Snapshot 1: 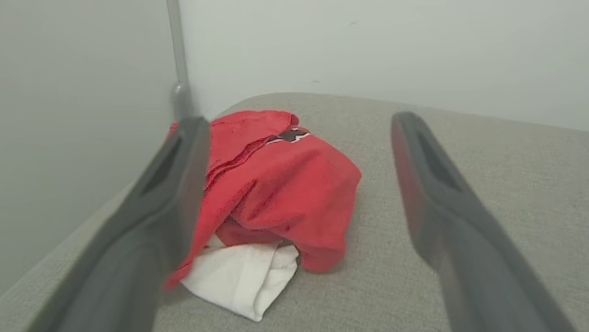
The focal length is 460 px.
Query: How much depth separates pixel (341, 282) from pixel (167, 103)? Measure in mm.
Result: approximately 577 millimetres
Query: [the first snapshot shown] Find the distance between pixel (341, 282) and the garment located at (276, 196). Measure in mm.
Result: approximately 71 millimetres
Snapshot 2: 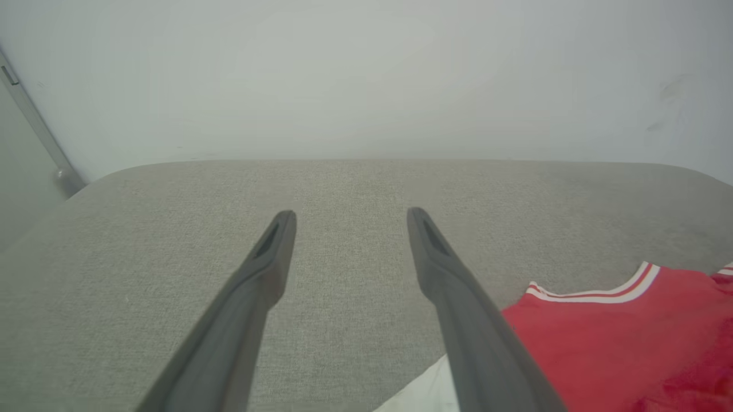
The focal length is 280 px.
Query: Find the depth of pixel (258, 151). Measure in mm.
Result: approximately 641 millimetres
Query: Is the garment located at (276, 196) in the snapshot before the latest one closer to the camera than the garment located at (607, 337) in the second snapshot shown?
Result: no
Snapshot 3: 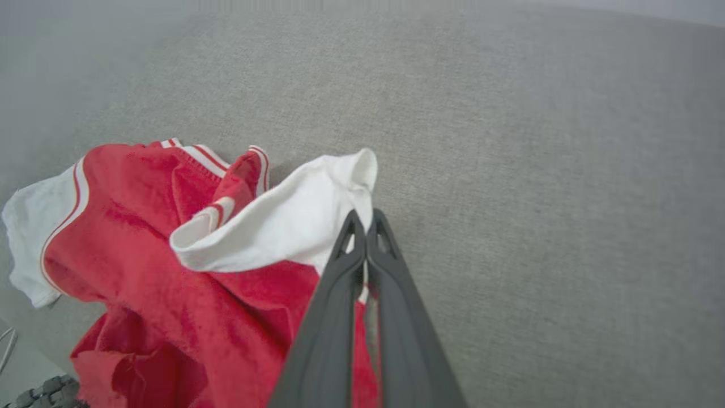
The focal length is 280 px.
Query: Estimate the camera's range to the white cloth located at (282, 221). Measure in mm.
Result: approximately 122 millimetres
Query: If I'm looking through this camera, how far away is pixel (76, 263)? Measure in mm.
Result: approximately 200 millimetres
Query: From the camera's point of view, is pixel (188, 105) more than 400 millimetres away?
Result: no
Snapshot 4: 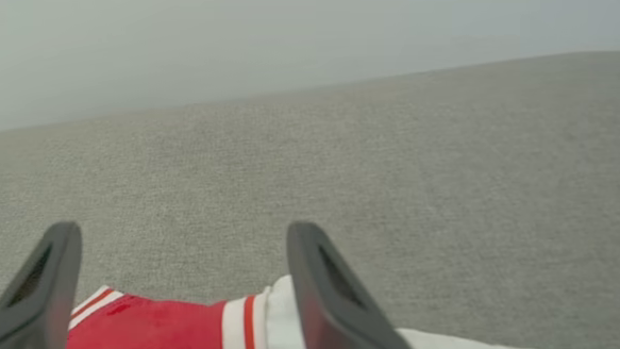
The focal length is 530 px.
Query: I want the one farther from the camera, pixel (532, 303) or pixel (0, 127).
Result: pixel (0, 127)
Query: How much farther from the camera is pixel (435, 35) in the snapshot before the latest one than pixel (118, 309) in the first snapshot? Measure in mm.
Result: 212 millimetres
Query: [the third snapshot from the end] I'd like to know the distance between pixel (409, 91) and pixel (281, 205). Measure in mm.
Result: approximately 380 millimetres
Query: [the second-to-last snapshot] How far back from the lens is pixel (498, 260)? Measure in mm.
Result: approximately 182 millimetres
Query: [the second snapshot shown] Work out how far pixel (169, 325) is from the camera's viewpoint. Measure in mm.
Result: approximately 219 millimetres
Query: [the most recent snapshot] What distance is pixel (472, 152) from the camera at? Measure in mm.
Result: approximately 358 millimetres
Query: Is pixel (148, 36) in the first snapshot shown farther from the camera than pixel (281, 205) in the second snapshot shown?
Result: yes
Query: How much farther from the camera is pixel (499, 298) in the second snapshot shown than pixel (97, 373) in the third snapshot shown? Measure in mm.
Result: 101 millimetres
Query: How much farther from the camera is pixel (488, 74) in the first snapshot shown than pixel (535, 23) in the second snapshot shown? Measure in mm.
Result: 169 millimetres
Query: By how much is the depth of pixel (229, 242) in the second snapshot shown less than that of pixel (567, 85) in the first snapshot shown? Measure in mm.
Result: 351 millimetres
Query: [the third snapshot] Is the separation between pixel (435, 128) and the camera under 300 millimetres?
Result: yes
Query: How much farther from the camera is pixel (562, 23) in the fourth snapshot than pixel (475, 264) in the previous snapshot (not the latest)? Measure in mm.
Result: 471 millimetres
